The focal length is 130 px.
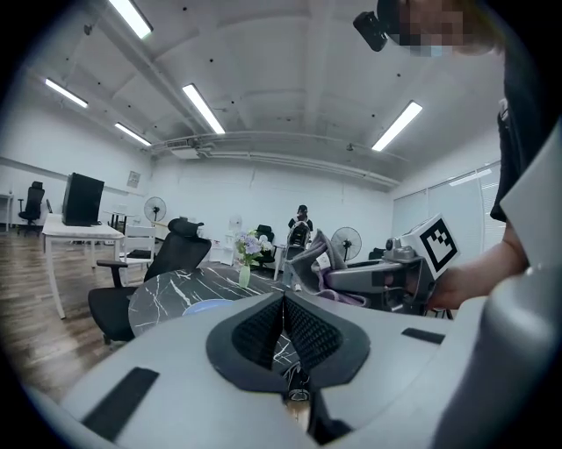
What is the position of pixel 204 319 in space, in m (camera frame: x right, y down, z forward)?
(-0.044, 0.054, 0.060)

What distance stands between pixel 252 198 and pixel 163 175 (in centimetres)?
368.6

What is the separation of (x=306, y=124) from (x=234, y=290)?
145.42 inches

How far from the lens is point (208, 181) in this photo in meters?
3.530

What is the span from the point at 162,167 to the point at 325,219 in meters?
5.907

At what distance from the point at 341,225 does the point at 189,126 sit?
4.659 meters

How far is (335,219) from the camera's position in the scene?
3.133 meters

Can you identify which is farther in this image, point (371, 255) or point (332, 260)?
point (371, 255)

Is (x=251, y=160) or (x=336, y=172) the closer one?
(x=336, y=172)

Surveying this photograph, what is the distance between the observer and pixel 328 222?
3.143 m

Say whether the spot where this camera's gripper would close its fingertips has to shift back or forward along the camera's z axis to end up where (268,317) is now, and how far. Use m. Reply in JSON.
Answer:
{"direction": "back", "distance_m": 0.027}

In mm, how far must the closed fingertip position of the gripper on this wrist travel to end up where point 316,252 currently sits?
82

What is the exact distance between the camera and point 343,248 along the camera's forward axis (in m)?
2.781

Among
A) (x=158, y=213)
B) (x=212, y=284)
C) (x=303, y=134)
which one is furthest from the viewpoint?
(x=158, y=213)

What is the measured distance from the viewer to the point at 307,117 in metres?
2.556

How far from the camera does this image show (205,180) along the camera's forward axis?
3543mm

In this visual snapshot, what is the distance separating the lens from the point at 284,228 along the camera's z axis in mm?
3211

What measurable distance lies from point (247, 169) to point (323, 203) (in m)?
2.267

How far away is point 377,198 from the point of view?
3.050 metres

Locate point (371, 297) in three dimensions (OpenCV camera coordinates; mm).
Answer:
(114, 91, 134)

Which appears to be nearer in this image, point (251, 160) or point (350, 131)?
point (350, 131)

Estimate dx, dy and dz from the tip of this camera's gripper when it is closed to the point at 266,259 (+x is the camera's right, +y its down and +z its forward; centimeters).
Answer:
(-29.9, 67.4, 268.2)

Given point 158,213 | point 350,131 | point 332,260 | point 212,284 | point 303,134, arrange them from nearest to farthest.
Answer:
point 332,260 → point 212,284 → point 303,134 → point 350,131 → point 158,213

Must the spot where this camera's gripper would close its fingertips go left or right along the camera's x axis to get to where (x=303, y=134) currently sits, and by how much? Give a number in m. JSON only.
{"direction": "right", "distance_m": 0.429}

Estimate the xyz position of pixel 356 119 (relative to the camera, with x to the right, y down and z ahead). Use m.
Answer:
(1.712, -2.392, 2.257)

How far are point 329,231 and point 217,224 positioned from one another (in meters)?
2.913

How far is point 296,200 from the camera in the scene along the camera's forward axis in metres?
3.276
